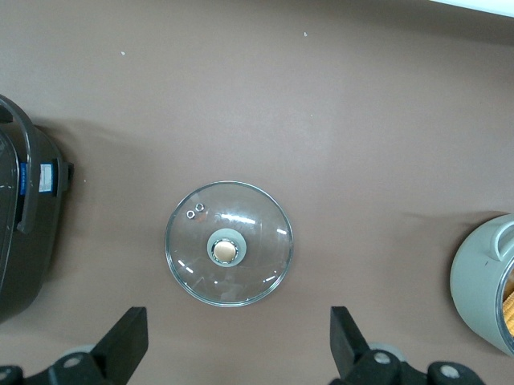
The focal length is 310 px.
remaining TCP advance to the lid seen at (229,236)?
39.2 cm
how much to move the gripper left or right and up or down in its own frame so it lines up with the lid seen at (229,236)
left by 4.5 cm and down by 4.4 cm
